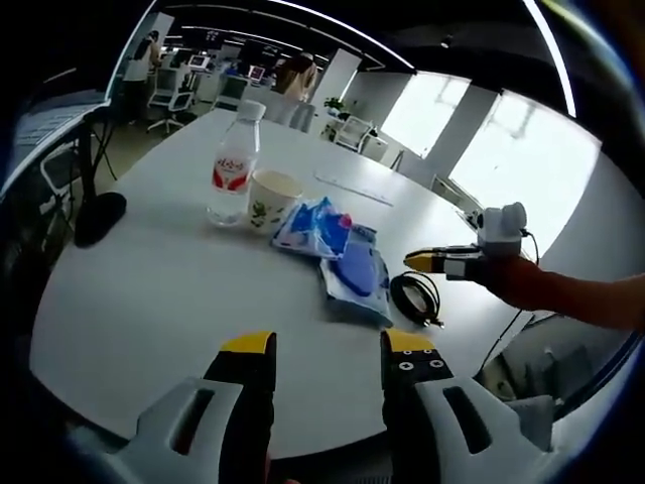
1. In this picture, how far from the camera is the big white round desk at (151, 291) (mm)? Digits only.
158
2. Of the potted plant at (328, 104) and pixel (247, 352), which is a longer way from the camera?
potted plant at (328, 104)
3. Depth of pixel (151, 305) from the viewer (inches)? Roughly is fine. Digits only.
6
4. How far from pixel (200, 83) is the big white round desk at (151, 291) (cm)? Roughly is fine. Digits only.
504
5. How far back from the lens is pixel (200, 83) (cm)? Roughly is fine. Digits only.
293
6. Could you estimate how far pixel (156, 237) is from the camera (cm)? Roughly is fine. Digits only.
20
